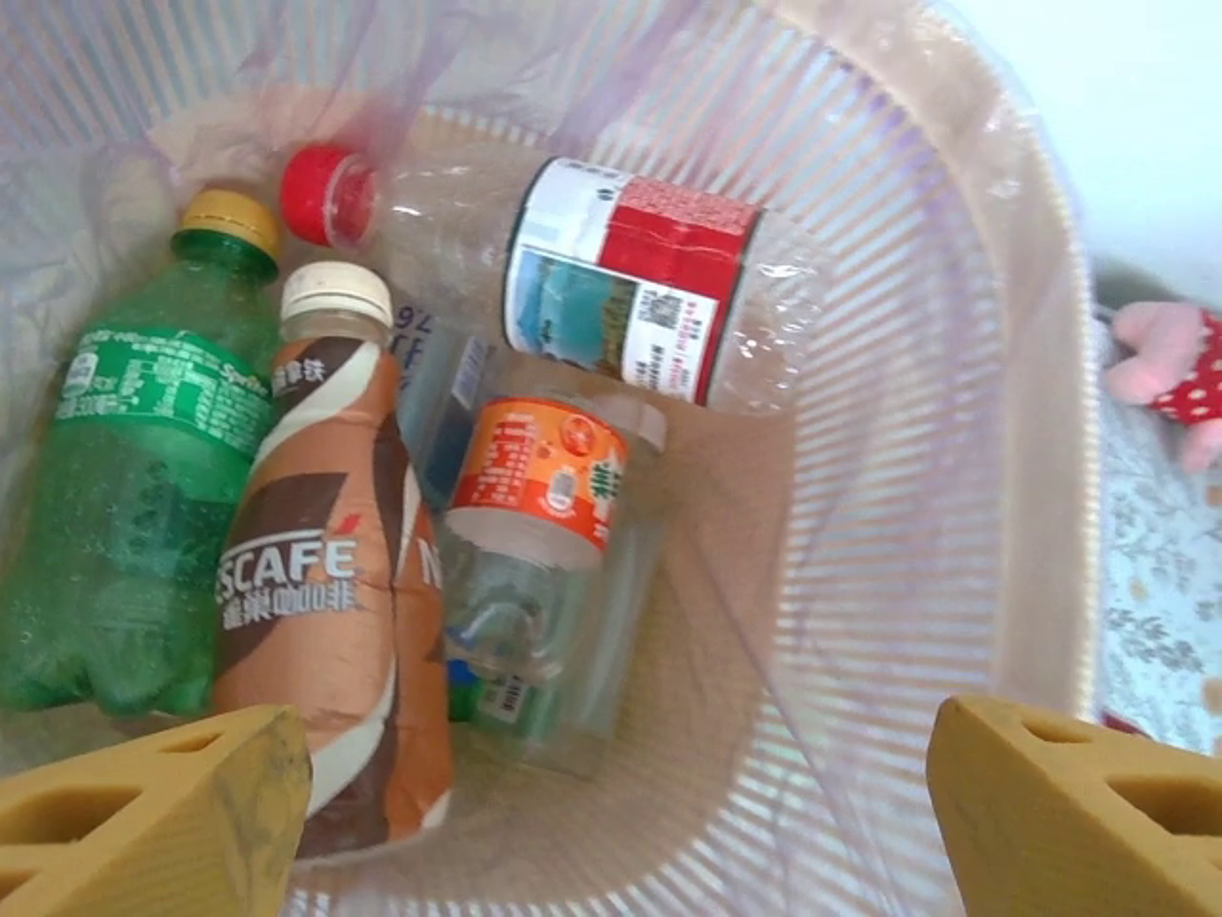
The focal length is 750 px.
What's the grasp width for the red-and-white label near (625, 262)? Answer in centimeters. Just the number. 6.2
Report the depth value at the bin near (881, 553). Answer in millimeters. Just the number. 205
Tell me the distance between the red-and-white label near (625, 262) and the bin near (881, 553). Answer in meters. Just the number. 0.106
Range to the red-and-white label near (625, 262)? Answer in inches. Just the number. 8.1
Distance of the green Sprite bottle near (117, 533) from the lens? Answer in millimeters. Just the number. 189
